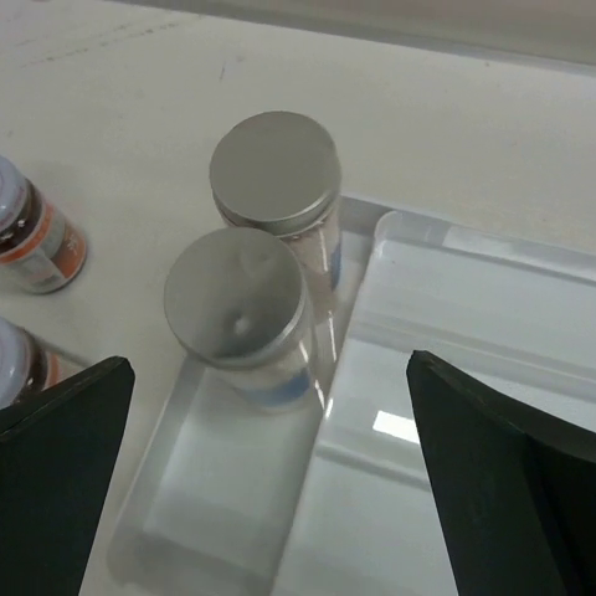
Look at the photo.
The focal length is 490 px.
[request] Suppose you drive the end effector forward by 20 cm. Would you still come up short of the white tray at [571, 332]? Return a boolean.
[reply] False
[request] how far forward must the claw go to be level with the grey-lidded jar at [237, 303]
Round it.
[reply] 0.04 m.
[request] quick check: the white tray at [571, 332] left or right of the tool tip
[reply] Right.
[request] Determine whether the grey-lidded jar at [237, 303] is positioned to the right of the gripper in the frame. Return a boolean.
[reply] False
